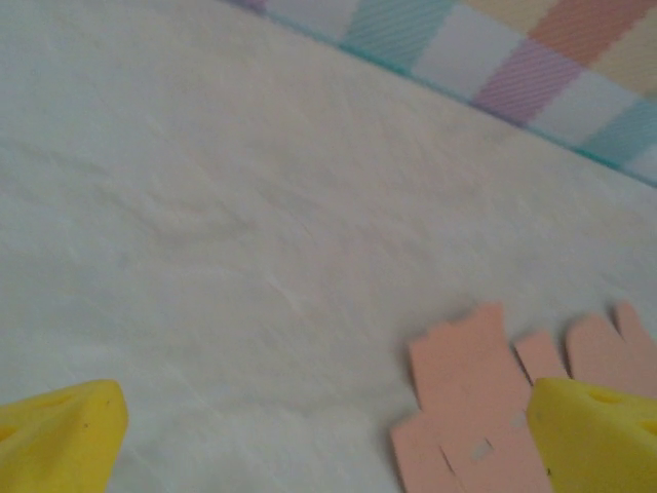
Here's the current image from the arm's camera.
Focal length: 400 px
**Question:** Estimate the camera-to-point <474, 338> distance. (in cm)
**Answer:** 30.7 centimeters.

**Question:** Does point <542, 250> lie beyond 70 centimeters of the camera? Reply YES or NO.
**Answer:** NO.

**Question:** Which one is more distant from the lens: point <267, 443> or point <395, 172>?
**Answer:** Point <395, 172>.

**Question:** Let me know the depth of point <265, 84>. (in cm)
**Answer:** 35.0 centimeters.

